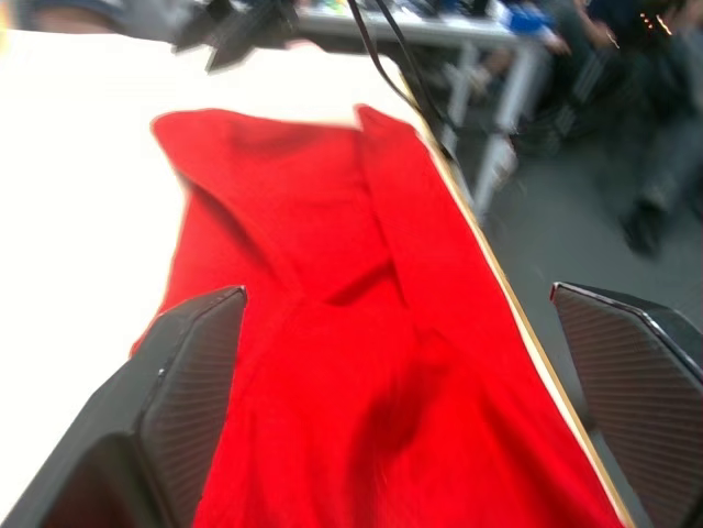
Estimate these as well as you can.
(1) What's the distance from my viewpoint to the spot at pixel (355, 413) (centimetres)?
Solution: 17.2 centimetres
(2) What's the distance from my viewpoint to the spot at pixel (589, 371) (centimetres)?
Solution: 8.9 centimetres
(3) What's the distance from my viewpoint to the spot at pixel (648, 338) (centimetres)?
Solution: 7.0 centimetres
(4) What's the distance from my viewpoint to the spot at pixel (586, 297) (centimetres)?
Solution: 8.9 centimetres
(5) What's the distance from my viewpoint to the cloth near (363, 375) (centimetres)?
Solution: 18.7 centimetres
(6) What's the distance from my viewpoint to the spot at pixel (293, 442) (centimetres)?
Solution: 16.1 centimetres
